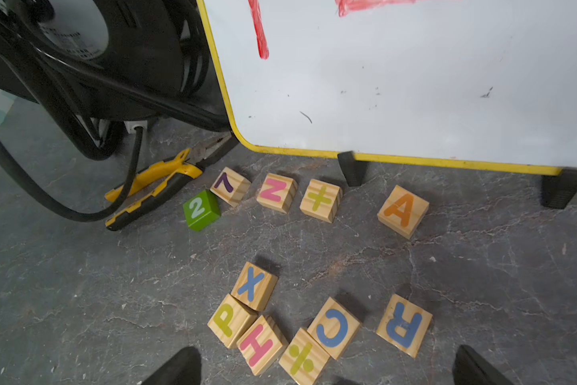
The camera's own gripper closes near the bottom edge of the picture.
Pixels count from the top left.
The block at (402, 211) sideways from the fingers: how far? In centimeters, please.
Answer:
Right by 5.9 centimeters
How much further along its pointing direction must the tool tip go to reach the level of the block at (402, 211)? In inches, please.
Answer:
Approx. 5.2 inches
